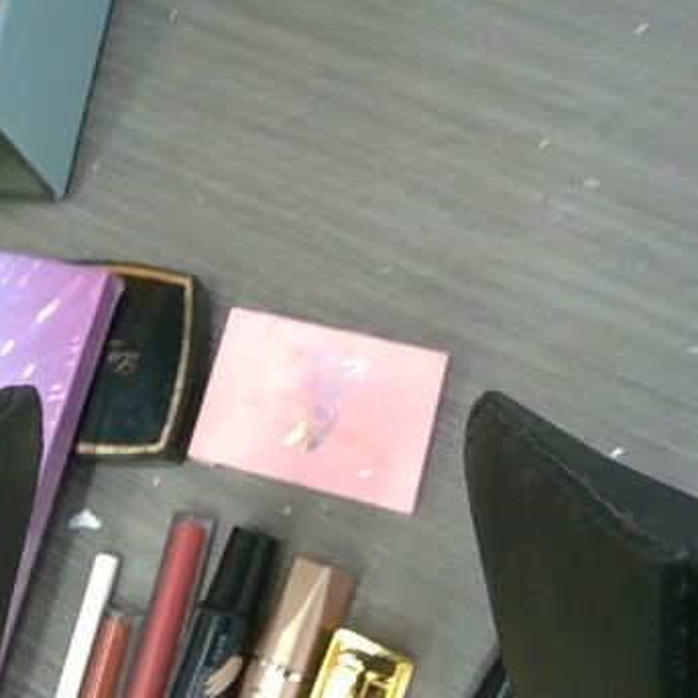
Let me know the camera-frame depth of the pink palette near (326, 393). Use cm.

27.9 cm, roughly.

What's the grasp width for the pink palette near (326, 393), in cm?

That'd be about 5.0 cm.

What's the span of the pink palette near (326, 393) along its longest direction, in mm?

Estimated 72 mm.

